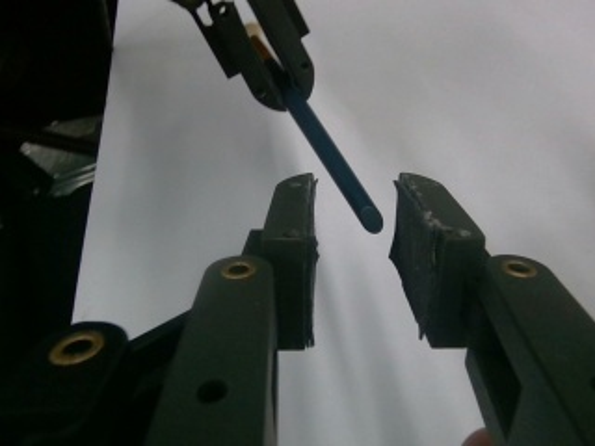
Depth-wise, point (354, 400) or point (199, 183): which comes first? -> point (354, 400)
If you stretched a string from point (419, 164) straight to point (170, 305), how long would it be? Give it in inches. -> 5.4
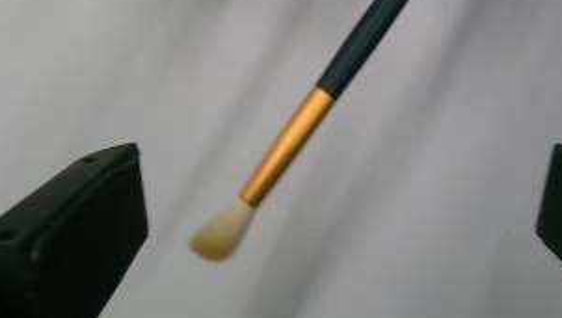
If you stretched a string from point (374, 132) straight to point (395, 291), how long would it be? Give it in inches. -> 2.7
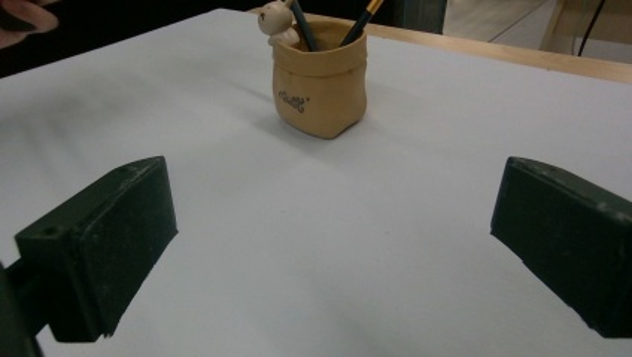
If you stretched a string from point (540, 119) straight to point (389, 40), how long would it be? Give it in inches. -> 9.2
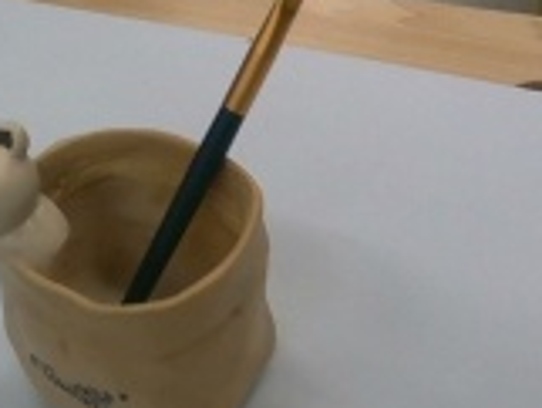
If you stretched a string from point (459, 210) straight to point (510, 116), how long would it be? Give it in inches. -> 2.6
